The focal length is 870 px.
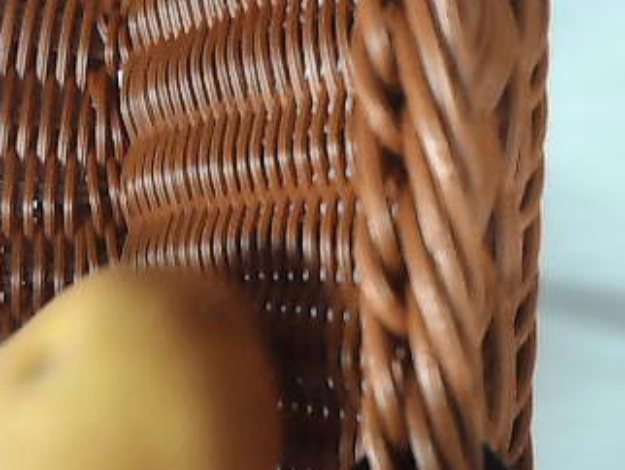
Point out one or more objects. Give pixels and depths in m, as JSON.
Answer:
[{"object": "basket", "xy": [239, 103], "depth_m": 0.216}]

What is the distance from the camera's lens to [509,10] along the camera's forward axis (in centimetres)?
11.7

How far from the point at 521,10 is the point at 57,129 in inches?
6.16

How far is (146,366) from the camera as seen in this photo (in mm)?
165

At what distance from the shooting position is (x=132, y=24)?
247mm

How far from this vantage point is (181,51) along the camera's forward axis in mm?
231

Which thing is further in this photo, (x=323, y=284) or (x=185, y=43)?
(x=185, y=43)

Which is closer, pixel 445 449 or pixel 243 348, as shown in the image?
pixel 445 449

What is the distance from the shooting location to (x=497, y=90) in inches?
4.43

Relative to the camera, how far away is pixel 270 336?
20.2cm

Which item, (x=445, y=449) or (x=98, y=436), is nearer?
(x=445, y=449)

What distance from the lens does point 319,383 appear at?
19.2cm

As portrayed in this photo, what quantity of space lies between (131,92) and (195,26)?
0.030 metres

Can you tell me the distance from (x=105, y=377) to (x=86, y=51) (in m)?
0.115

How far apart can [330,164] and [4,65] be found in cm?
9.9

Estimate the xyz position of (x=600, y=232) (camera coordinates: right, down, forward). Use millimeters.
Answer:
(85, -1, 250)

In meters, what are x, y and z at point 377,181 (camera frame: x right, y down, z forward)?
(0.008, -0.006, 0.106)

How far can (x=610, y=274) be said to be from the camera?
0.805ft
